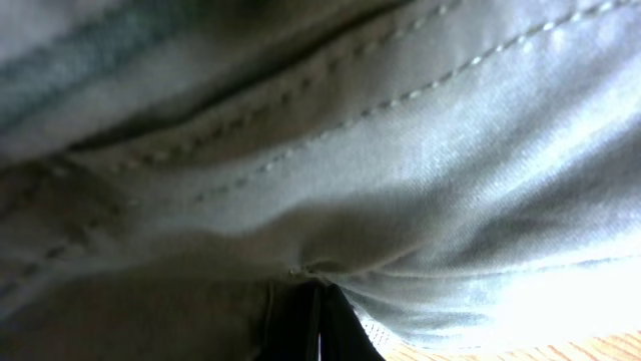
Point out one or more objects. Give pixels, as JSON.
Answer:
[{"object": "grey shorts", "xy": [402, 150]}]

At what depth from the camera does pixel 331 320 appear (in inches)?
2.75

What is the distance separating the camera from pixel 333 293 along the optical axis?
82mm
